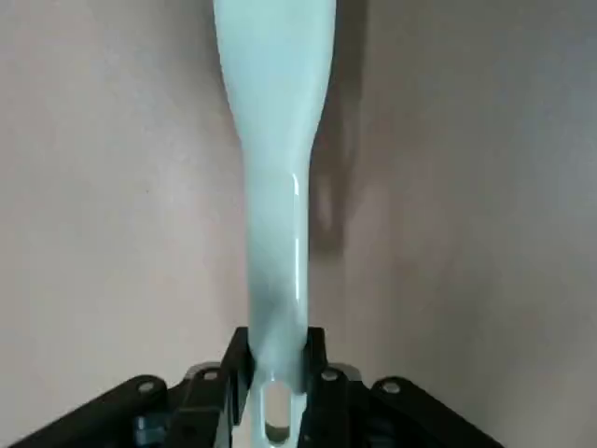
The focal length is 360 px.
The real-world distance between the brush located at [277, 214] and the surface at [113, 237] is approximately 0.130 metres.
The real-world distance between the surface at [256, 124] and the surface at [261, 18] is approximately 0.033 metres.
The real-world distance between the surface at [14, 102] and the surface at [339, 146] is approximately 0.158 metres.
